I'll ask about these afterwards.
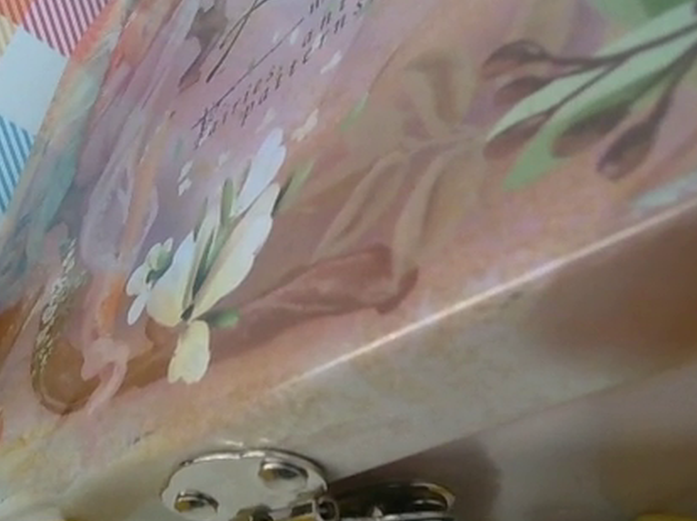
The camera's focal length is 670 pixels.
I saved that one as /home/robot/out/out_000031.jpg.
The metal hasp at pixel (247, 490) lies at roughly 6.9 cm from the camera.
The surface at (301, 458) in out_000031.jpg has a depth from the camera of 6.3 cm.
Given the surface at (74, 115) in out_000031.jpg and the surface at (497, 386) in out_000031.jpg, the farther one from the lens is the surface at (74, 115) in out_000031.jpg.
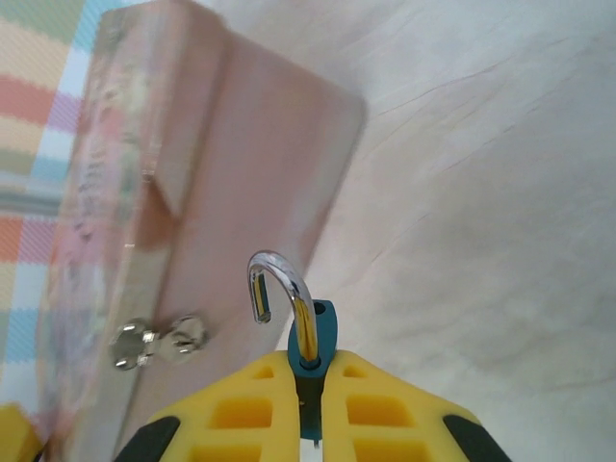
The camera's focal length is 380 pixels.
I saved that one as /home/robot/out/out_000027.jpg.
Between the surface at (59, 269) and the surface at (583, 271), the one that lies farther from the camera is the surface at (59, 269).
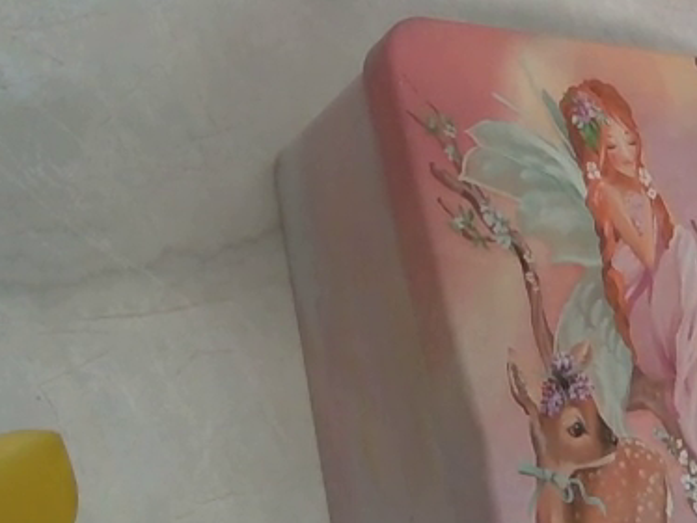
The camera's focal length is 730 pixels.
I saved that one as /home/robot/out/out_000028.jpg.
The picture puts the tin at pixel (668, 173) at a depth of 22.0 cm.
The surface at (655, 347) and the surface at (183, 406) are 13.5 cm apart.
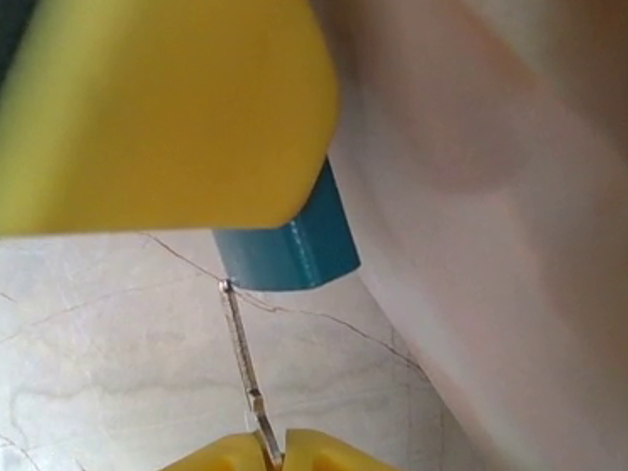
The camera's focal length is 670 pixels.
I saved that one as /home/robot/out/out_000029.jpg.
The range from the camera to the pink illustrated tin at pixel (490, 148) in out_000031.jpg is 5.1 cm.
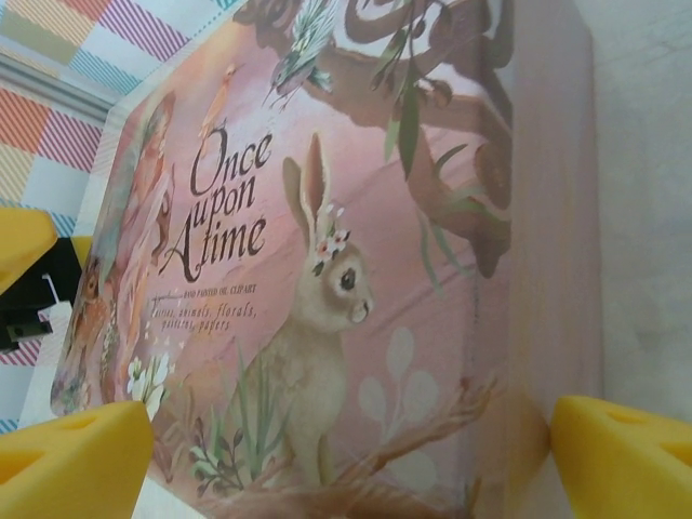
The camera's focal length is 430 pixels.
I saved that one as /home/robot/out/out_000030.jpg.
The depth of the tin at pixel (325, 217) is 10.6 cm.
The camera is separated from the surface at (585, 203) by 12.7 cm.
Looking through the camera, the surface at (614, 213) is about 13.6 cm away.
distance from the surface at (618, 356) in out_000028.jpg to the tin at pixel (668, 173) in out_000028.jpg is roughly 6.9 cm
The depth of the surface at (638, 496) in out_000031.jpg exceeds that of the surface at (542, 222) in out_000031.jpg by 3.8 cm.
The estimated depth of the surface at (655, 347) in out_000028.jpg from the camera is 19.5 cm.
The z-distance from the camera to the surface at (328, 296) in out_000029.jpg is 14.7 cm.
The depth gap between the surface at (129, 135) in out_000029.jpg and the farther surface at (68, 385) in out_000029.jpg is 9.7 cm.
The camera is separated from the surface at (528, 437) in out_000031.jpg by 6.7 cm.
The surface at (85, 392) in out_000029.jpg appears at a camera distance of 13.7 cm.
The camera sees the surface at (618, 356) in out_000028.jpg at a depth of 18.7 cm.
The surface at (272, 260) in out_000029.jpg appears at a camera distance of 7.0 cm.
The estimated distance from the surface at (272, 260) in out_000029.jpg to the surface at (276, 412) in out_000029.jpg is 7.8 cm.
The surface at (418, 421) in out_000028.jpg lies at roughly 18.3 cm from the camera.
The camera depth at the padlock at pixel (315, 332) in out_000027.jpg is 8.5 cm.
